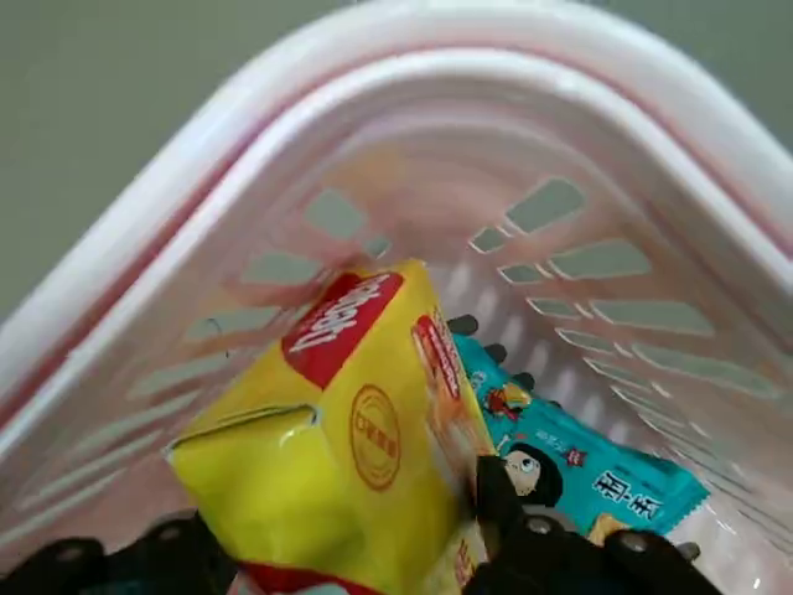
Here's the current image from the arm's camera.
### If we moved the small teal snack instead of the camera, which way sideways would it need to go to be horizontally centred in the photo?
Left.

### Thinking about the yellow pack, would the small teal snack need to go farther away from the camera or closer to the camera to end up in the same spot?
Closer.

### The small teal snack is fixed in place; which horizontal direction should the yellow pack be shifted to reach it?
Right.

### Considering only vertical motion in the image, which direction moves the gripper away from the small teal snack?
Up.

